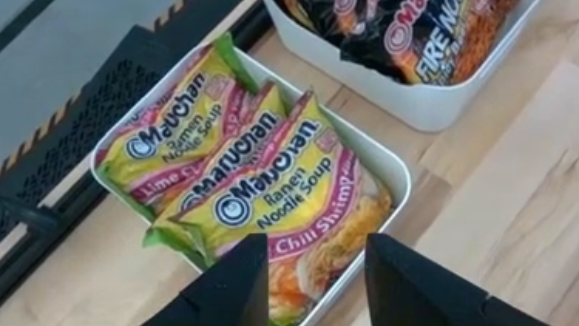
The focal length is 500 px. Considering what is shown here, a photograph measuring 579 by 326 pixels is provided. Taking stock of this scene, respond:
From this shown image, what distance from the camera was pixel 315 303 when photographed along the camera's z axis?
0.30 m

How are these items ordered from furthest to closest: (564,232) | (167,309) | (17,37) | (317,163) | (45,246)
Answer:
(17,37)
(45,246)
(564,232)
(317,163)
(167,309)

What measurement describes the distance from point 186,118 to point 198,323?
312 mm

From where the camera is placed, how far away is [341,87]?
44.5 cm

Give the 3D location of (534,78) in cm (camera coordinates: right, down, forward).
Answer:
(20.4, -7.1, 42.4)

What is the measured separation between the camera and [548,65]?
1.400ft

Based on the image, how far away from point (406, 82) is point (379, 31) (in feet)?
0.15

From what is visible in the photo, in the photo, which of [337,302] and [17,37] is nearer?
[337,302]

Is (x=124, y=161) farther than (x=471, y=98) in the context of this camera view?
No

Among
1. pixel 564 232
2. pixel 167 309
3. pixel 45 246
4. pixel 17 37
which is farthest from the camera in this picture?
pixel 17 37

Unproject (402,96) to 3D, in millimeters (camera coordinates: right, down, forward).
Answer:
(84, -50, 382)

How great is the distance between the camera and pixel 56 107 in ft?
4.95

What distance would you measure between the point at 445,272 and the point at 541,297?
1.033 ft

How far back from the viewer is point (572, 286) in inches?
13.89

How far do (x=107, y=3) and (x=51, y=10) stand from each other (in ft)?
0.68

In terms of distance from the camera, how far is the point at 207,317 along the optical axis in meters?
0.07

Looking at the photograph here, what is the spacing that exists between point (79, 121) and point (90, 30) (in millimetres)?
945

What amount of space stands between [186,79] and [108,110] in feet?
1.64

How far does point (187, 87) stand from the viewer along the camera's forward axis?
36.3 centimetres

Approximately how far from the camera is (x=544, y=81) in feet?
1.38

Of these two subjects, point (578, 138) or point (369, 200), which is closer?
point (369, 200)

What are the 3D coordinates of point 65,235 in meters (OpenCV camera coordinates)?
(-0.191, 0.062, 0.416)

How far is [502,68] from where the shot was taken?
0.43 meters
